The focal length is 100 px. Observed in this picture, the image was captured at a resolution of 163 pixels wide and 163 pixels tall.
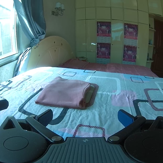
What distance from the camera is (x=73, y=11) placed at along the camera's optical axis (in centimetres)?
219.7

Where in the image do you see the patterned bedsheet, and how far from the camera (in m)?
[112,100], 0.477 m

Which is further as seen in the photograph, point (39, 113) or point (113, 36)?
point (113, 36)

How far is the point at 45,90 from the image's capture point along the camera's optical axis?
49.5cm

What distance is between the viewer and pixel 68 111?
408mm

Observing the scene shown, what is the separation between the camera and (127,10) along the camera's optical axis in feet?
6.24

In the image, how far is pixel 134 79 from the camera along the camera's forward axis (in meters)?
0.70

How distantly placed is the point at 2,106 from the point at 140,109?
502 mm

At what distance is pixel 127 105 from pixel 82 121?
235 mm

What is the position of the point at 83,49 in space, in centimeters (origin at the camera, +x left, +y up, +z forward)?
(-4.0, 91.4, 273.8)

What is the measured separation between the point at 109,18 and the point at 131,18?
1.953 feet

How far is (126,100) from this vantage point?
1.547 feet

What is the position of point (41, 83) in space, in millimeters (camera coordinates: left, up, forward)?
(286, -13, 664)

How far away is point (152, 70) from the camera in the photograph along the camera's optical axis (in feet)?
8.89

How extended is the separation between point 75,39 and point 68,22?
61.7cm

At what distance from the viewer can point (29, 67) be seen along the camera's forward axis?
115.5cm

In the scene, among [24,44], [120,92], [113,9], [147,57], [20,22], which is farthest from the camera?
[147,57]

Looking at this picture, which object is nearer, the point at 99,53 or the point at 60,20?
the point at 60,20
